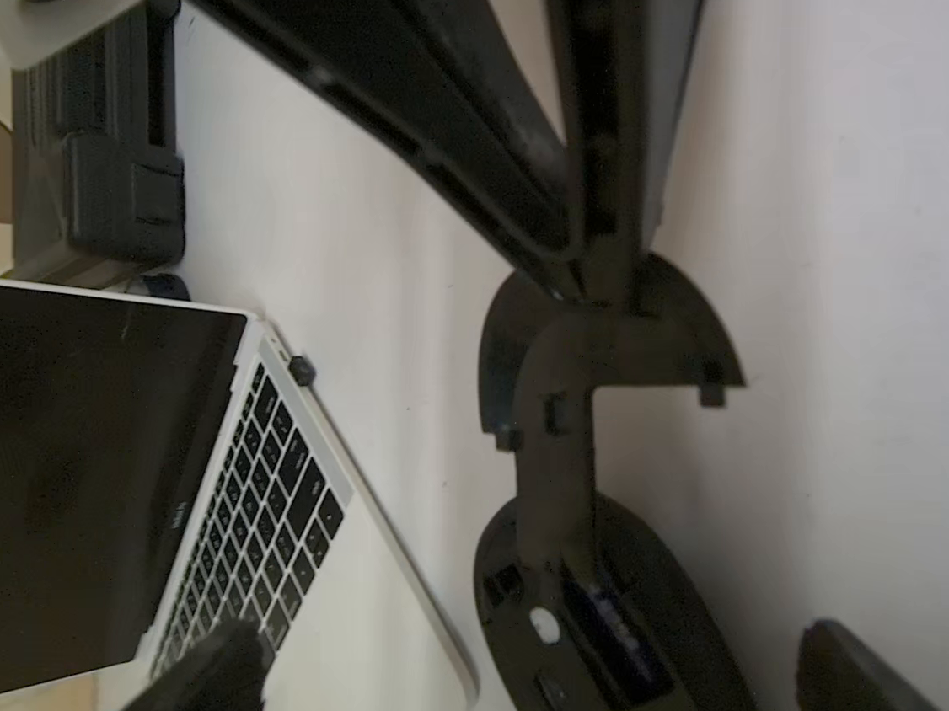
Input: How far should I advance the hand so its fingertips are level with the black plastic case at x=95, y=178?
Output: 28.0 cm or so.
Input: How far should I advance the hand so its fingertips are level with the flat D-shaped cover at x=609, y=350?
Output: 3.0 cm or so.
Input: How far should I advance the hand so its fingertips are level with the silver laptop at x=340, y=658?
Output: 10.1 cm or so.
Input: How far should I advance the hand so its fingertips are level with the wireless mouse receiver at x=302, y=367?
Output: 16.9 cm or so.
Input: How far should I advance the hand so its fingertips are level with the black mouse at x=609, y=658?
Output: 2.6 cm or so.
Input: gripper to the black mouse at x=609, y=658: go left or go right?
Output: Right.
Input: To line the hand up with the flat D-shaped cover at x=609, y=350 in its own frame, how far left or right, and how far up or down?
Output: Move 1.4 cm right and 3.7 cm up.
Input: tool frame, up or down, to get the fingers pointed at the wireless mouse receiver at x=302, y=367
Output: It's down in the gripper's frame.
